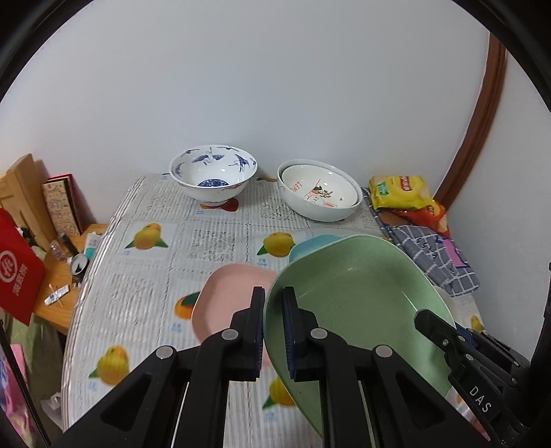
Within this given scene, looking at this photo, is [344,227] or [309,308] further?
[344,227]

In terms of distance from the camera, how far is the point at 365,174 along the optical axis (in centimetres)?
55.2

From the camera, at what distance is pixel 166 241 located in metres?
0.35

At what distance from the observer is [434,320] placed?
0.398 ft

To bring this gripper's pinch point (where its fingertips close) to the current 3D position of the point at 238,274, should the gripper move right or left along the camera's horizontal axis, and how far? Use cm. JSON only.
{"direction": "left", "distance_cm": 5.0}

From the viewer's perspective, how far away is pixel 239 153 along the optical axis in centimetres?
45.1

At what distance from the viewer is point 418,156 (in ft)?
1.66

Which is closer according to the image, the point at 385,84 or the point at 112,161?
the point at 385,84

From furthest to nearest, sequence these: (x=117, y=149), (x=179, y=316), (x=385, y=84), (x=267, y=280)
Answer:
(x=117, y=149) > (x=385, y=84) > (x=267, y=280) > (x=179, y=316)

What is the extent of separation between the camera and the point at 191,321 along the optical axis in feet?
0.79

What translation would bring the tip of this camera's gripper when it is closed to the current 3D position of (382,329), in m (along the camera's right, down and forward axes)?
(0.087, 0.036, 0.010)

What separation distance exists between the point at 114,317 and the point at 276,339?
10.72 inches

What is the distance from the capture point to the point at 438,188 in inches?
23.20

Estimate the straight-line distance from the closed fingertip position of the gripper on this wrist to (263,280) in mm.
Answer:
182

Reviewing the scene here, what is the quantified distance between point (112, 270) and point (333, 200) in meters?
0.49

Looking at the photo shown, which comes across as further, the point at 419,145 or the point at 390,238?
the point at 419,145

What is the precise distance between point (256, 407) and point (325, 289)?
0.19 metres

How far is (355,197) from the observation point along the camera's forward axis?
44.3 centimetres

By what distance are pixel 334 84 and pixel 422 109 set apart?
0.912ft

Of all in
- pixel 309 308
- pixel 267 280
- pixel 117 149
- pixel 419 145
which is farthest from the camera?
pixel 419 145

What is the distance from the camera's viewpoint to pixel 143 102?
1.139 feet

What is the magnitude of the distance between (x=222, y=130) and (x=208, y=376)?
493 mm

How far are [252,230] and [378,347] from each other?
345 mm

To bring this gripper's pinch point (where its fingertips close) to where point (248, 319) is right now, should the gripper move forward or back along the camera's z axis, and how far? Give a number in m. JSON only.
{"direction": "back", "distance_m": 0.041}

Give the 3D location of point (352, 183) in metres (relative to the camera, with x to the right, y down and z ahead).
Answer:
(0.193, -0.136, 0.470)

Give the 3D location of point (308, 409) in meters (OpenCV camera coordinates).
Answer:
(0.021, 0.098, 0.092)

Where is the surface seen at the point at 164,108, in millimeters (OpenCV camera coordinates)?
(-246, -302, 371)
